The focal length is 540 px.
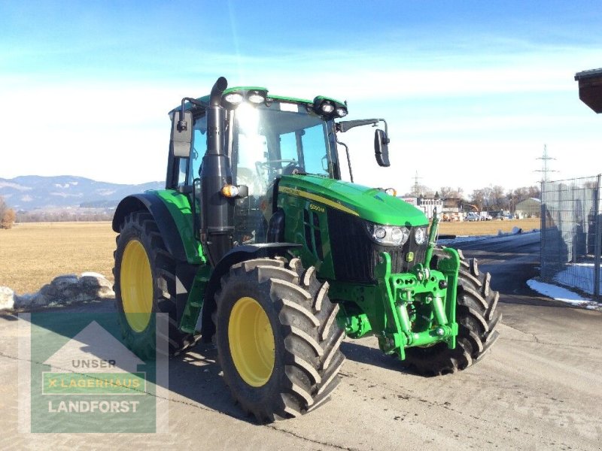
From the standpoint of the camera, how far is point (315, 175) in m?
5.69

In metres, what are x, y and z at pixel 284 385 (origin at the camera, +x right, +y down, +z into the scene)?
(-0.12, 1.15, 3.89)

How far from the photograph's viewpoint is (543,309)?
29.0 ft

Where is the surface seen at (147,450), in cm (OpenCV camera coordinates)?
(-106, 155, 376)

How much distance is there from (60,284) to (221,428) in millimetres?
6771

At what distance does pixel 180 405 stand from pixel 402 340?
1.94m

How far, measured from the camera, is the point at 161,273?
5.61 m

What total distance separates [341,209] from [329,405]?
5.31 feet

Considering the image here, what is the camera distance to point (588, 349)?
6340 millimetres

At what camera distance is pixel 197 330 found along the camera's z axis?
5.54 meters

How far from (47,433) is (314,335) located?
2.14 m

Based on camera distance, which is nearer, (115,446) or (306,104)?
(115,446)

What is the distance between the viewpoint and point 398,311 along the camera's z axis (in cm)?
423

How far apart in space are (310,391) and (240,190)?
6.53 feet

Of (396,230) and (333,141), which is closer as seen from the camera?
(396,230)

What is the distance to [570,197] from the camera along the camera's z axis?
37.1 ft

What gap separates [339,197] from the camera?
15.1ft

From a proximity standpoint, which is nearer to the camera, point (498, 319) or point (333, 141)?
point (498, 319)

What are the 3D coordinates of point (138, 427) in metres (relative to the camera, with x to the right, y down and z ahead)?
(-1.24, 1.54, 4.16)

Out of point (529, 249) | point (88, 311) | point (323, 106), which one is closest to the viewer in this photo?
point (323, 106)

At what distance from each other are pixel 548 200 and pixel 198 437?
1059 centimetres

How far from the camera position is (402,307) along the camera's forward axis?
14.0 feet

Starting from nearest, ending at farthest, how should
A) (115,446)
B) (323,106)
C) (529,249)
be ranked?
(115,446) < (323,106) < (529,249)
